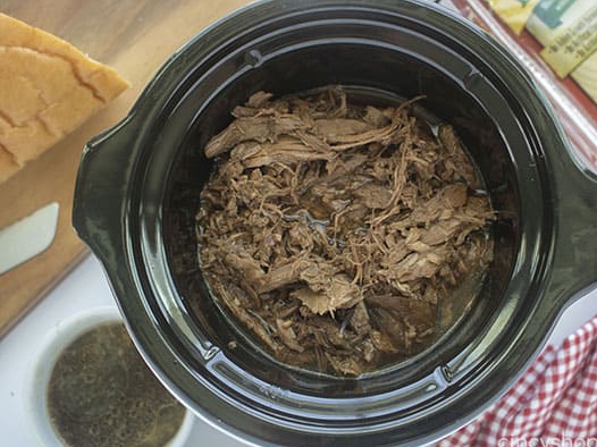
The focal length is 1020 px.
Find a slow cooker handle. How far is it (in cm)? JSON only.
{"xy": [579, 235], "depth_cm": 58.0}
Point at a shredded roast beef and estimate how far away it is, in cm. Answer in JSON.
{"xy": [339, 228], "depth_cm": 65.5}
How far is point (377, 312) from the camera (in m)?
0.655
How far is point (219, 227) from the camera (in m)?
0.660
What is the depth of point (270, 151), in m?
0.644
